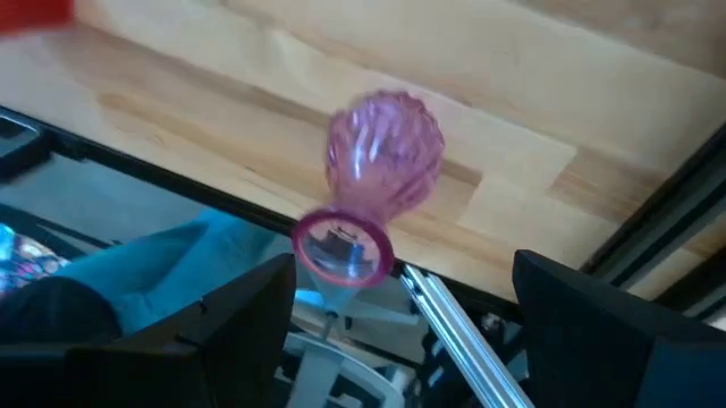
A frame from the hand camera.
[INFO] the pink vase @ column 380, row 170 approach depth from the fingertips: 5.3 centimeters
